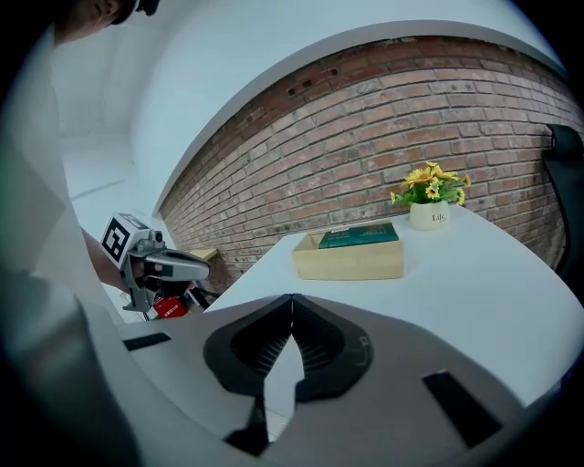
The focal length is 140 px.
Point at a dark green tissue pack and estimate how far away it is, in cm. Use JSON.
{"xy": [380, 233], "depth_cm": 24.0}
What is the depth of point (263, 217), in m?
0.761
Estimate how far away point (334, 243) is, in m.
0.273
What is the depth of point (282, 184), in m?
0.635
